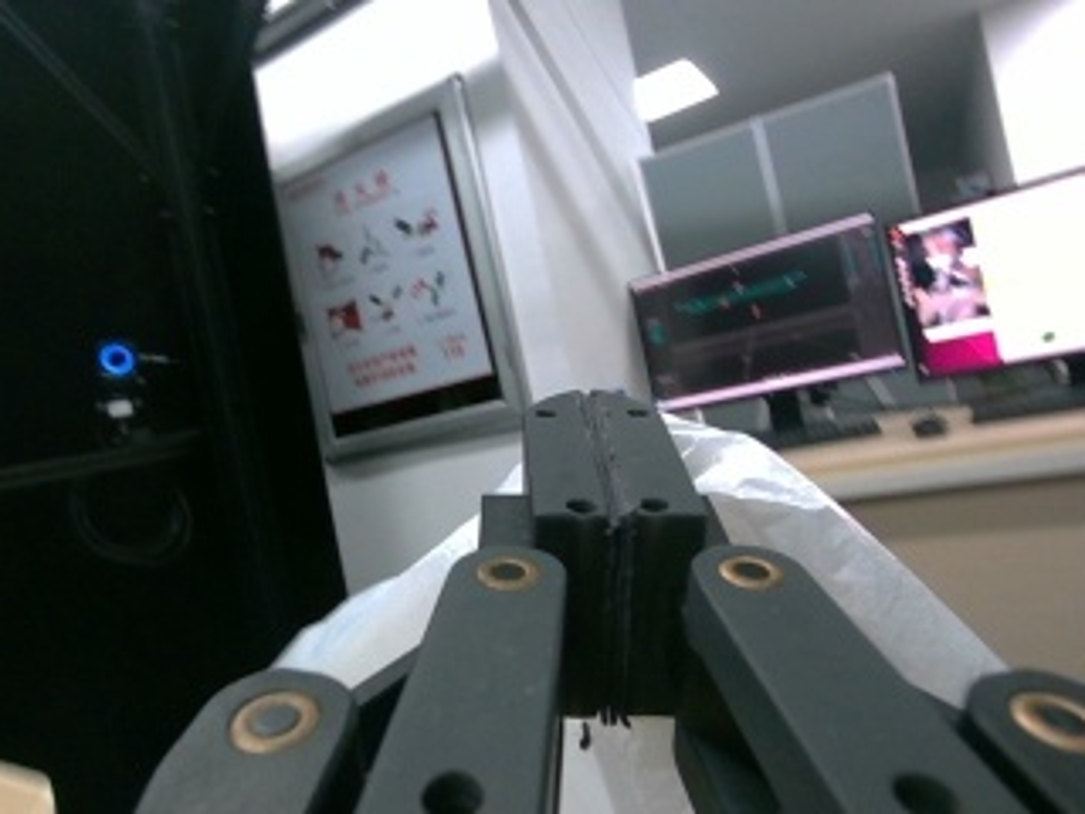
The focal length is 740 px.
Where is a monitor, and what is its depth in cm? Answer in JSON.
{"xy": [767, 320], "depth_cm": 170.2}
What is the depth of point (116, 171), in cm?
155.2
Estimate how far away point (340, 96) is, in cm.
169.0
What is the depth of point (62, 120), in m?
1.48
